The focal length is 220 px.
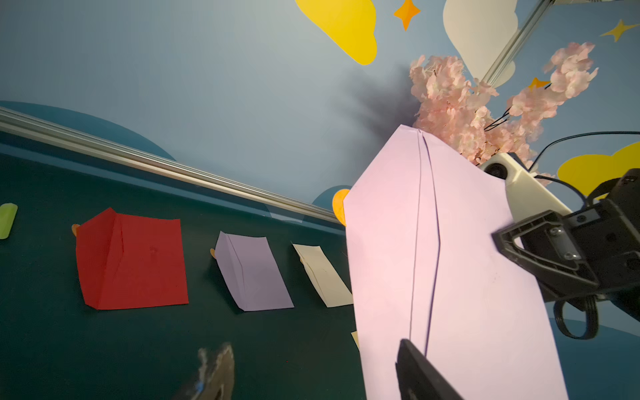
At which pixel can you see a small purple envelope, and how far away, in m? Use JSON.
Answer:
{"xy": [252, 274], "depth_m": 0.469}

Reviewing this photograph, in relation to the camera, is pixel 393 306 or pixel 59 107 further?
pixel 59 107

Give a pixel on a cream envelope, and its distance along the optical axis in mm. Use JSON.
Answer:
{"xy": [324, 275], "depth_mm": 594}

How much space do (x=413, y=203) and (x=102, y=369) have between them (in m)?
0.37

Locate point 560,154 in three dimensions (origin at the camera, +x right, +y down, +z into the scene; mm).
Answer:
(676, -165, 617)

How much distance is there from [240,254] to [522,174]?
477 millimetres

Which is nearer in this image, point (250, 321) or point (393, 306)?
point (393, 306)

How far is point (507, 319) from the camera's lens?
17.9cm

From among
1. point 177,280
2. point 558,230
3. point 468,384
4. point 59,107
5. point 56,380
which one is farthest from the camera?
point 59,107

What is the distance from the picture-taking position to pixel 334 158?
2.380 ft

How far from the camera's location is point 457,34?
2.170ft

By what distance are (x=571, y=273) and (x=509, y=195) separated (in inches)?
3.10

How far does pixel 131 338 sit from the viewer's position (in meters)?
0.29

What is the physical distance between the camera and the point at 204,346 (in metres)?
0.32

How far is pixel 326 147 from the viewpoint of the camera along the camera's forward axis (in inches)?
27.20

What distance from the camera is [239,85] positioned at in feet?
1.70

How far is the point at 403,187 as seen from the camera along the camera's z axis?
0.19 m

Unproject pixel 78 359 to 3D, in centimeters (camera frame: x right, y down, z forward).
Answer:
(-26.4, 14.6, 24.7)

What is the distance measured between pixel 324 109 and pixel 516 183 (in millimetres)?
505
